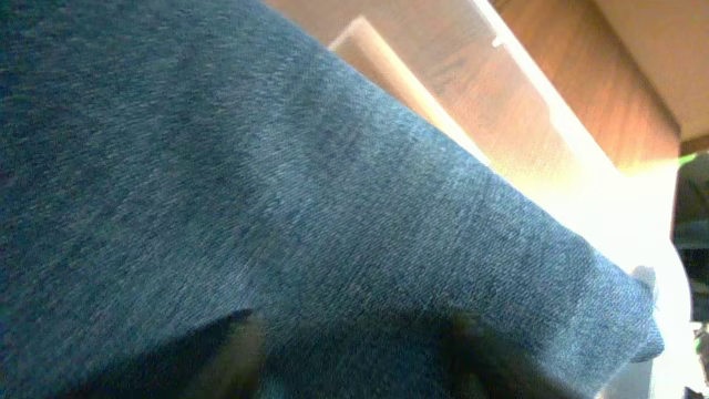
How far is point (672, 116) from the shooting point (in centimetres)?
58.7

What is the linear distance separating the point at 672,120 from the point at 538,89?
1.190ft

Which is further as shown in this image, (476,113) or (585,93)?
(585,93)

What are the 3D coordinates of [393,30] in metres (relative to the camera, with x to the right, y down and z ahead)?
(0.032, -0.147, 0.309)

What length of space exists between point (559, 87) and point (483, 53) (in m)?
0.131

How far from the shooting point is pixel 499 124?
13.73 inches

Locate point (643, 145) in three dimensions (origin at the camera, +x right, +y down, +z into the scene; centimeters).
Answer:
(40.7, -7.8, 50.5)

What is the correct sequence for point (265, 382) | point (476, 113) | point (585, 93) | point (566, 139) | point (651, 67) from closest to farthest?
1. point (265, 382)
2. point (476, 113)
3. point (566, 139)
4. point (585, 93)
5. point (651, 67)

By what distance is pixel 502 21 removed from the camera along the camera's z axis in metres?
0.399

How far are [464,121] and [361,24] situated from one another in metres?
0.122

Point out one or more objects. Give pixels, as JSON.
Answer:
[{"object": "denim", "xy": [331, 166]}]

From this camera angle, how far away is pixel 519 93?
1.247 ft

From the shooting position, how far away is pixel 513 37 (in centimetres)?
40.3

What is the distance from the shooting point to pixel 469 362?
0.066 m

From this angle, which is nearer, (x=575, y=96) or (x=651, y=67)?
(x=575, y=96)

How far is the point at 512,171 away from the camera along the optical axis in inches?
13.46

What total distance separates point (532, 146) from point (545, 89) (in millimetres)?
92

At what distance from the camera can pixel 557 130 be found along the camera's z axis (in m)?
0.401
